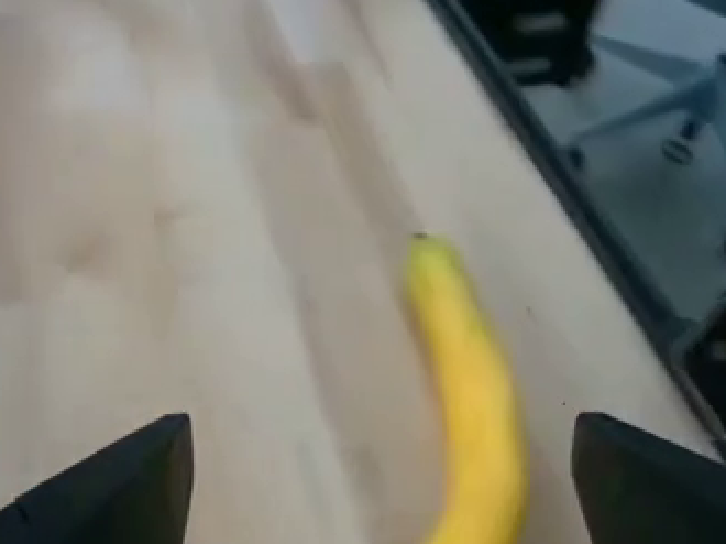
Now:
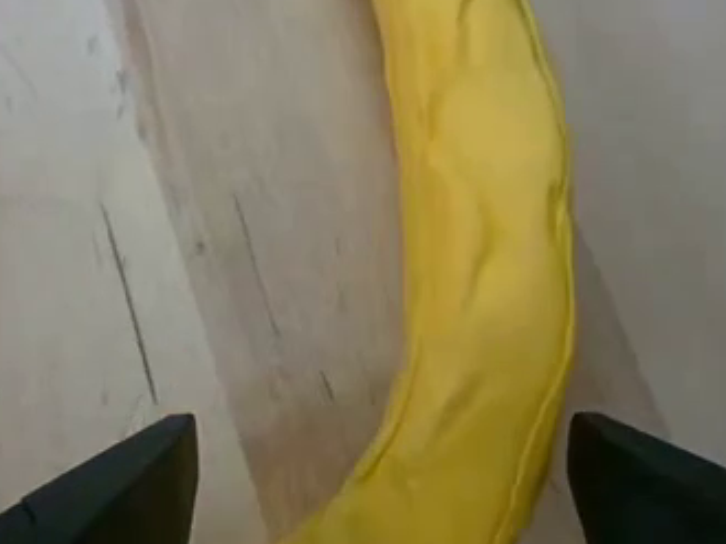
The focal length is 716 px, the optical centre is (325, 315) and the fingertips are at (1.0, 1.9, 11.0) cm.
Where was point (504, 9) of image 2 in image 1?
[484, 344]
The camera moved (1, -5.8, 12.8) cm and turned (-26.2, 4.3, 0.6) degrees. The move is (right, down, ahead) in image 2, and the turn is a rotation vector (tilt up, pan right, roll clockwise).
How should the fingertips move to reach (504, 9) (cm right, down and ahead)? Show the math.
Same point in image 1: (484, 344)
Lens distortion: small
With the camera's turn undone = (484, 344) rotated by (26.2, -4.3, -0.6) degrees = (438, -2)
Disparity in x = 438 - 504 = -66 px
Pixels from centre = 438 - 325 = 113 px
Depth = (focal length * move right - pixels from centre * move ahead) / disparity = (716 * 1 - 113 * 12.8) / (-66) = (716 - 1446.4) / (-66) = -730.4 / (-66) = 11.1 cm
Right of the camera = (x - centre x) * depth / focal length = (504 - 325) * 11.1 / 716 = 2.8 cm
Down from the camera = (y - centre y) * depth / focal length = (9 - 315) * 11.1 / 716 = -4.7 cm
From the fingertips = (right, down, depth) - fingertips = (2.8, -4.7, 11.1) - (1.0, 1.9, 11.0) = (1.8, -6.6, 0.1) cm
If I closed now, would that point be between the fingertips? no
